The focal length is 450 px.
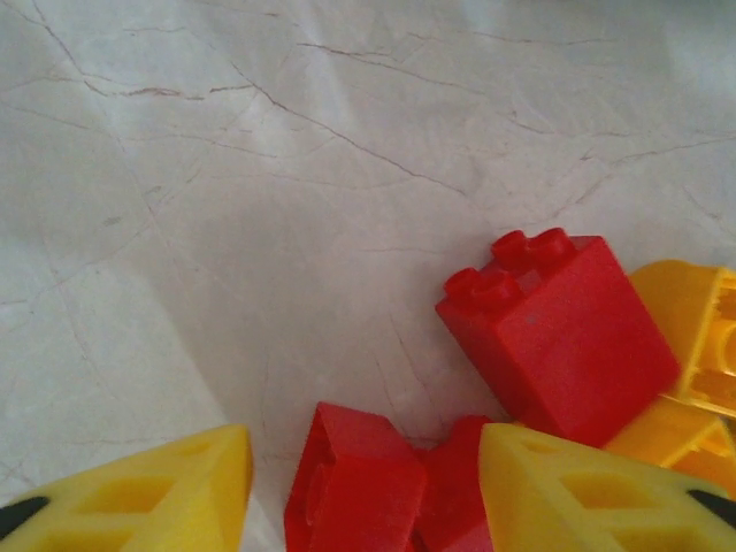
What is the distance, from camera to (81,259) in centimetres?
10.1

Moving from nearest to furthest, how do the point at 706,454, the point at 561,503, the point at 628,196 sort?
1. the point at 561,503
2. the point at 706,454
3. the point at 628,196

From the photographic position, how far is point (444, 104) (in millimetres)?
117

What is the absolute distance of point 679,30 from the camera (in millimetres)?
130

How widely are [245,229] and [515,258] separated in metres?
0.065

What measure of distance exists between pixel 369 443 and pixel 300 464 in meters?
0.027

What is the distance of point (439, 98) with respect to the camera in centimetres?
11.6

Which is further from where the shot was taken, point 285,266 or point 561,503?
point 285,266

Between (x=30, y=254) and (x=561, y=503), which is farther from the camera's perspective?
(x=30, y=254)

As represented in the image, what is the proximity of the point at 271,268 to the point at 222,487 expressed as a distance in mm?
51

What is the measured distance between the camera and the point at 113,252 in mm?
102

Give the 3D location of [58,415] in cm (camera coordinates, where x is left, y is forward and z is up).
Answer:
(6.9, 10.2, -3.2)

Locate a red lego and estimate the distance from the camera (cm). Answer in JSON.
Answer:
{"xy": [357, 489], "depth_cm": 8.6}

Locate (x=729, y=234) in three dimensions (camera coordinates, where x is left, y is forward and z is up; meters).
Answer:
(-0.114, 0.139, 0.013)

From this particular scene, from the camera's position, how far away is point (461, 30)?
0.116 meters

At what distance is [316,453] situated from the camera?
10.8cm

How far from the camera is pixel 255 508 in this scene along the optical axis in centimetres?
11.3
